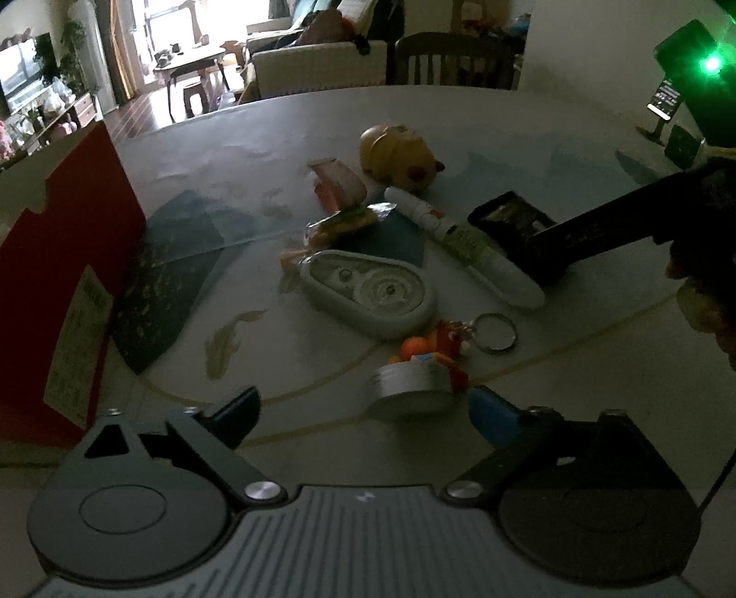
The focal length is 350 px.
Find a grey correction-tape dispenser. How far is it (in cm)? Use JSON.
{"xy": [368, 290], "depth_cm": 19.7}
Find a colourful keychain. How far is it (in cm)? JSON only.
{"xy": [453, 343], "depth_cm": 17.9}
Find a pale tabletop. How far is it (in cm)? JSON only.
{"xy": [575, 322], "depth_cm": 19.9}
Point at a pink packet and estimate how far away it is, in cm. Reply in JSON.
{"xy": [337, 182], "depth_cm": 24.3}
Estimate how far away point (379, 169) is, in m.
0.268
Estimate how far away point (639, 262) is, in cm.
23.8
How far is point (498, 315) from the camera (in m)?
0.202
